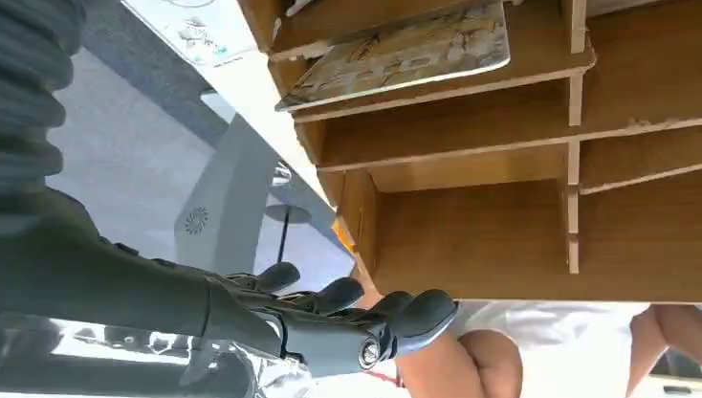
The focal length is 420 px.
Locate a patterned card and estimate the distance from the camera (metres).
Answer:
(408, 55), 0.109 metres

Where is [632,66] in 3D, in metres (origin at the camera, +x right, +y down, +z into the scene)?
(0.099, -0.047, 0.148)

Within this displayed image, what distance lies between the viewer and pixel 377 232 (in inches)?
9.26

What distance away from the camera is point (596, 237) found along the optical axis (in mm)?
197

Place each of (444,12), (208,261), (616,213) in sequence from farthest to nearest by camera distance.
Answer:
(208,261), (616,213), (444,12)

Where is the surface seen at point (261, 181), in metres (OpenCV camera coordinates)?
(-0.310, -0.061, 1.422)

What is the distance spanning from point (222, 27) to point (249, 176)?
1.200m

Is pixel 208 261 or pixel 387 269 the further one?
pixel 208 261

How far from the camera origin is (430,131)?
16.5cm

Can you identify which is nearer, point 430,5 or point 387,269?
point 430,5

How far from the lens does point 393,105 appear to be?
149 millimetres

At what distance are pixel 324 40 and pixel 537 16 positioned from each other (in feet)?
0.240

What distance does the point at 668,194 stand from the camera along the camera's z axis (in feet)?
0.639

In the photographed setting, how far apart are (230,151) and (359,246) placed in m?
1.235

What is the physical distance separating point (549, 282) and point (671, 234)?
0.182ft

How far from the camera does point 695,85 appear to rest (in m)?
0.137

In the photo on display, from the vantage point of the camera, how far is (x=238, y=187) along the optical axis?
131.4cm

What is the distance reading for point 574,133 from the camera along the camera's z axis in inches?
5.69
